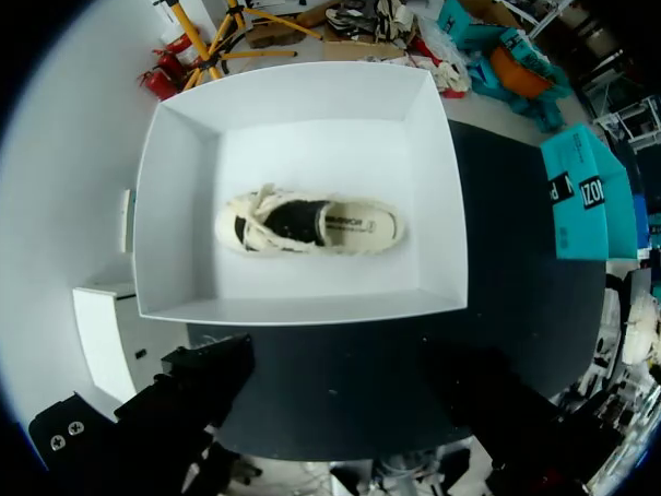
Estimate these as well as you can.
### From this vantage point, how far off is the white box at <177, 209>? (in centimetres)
30.0 centimetres.

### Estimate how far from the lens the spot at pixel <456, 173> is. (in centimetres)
20.5 centimetres.

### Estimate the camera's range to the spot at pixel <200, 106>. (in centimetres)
25.9 centimetres.

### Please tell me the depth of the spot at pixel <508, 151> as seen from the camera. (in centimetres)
35.0 centimetres.

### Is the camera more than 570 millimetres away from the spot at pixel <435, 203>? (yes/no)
No.

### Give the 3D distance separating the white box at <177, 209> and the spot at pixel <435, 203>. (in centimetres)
37.1 centimetres.

